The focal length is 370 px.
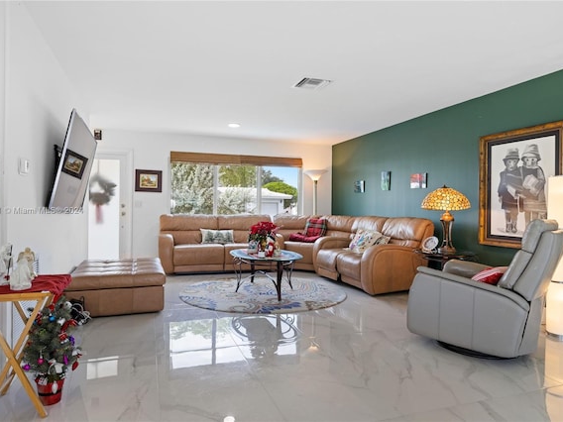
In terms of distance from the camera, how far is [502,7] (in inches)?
92.8

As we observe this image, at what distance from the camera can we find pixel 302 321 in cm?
342

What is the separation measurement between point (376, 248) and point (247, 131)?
303 cm

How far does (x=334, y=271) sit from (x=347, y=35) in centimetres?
314

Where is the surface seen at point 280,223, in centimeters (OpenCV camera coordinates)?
(-3, 22, 670)

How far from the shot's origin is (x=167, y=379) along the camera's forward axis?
7.34 ft

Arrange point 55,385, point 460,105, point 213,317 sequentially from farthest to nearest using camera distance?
point 460,105
point 213,317
point 55,385

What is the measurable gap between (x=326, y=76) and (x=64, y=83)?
8.21 feet

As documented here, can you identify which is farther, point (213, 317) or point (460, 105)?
point (460, 105)

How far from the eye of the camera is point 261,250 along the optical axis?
168 inches

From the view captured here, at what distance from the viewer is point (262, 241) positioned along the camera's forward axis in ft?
14.0

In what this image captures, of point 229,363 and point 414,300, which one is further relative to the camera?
point 414,300

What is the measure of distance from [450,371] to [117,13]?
3177 millimetres

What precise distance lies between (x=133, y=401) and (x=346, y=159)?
5833 mm

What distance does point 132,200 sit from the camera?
6337mm

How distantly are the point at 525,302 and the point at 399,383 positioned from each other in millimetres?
1042

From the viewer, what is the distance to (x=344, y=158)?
715 centimetres

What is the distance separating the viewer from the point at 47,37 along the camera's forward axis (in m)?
2.77

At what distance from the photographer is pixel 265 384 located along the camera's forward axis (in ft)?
7.23

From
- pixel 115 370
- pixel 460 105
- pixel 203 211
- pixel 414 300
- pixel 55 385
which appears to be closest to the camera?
pixel 55 385

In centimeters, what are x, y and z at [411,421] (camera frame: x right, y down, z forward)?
(64, 104, 186)

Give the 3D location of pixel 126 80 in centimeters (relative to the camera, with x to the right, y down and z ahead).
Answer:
(-156, -131, 373)

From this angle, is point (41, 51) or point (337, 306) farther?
point (337, 306)
